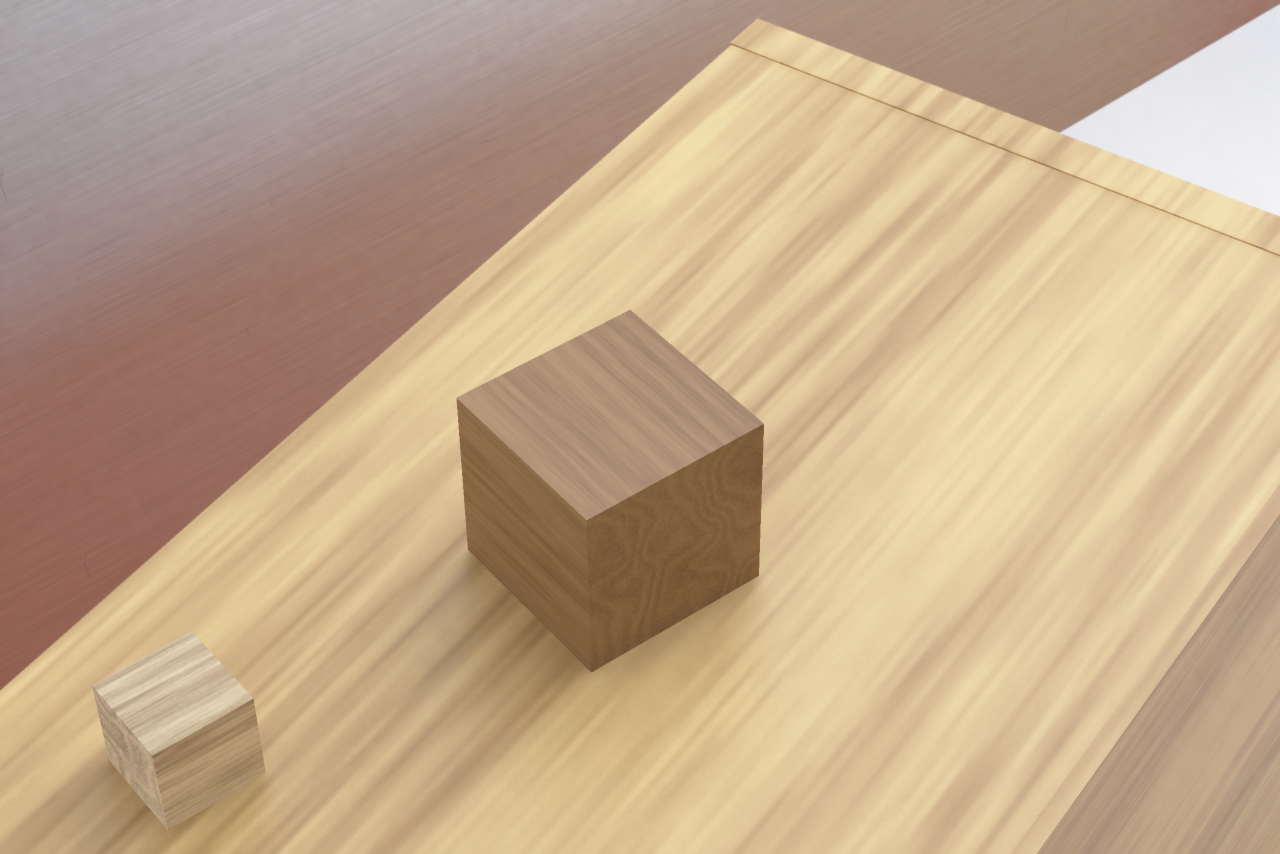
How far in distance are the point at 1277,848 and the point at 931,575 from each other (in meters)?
0.242

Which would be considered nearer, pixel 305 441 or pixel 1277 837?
pixel 305 441

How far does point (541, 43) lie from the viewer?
1126mm

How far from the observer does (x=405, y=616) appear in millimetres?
551

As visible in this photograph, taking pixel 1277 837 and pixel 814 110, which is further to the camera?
pixel 1277 837

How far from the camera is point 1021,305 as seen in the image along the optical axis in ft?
2.041

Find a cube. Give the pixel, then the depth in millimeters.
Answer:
(611, 487), 515 millimeters

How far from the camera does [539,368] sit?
0.541 meters

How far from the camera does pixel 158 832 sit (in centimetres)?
51.0

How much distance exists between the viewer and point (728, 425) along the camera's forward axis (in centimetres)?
52.8

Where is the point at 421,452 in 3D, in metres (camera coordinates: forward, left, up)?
(0.587, 0.049, -0.006)

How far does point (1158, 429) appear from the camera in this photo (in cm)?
59.1

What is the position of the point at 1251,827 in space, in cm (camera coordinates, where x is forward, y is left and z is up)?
(69.8, -16.3, -10.6)

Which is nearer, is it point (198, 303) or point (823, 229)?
point (823, 229)

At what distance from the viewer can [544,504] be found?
1.712 feet

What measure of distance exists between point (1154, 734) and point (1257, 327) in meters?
0.115

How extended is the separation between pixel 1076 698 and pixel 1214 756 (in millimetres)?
98

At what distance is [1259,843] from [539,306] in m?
0.259
